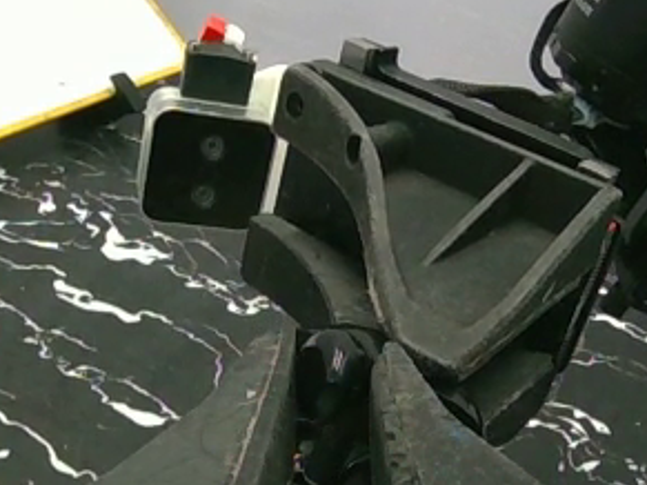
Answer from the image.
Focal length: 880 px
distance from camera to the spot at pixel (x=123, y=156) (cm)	59
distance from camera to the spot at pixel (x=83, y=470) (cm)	37
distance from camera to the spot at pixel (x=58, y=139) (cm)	59
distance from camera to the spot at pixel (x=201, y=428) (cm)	10
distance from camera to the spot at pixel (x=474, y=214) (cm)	20
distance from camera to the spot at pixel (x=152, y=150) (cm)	29
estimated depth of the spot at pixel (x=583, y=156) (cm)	23
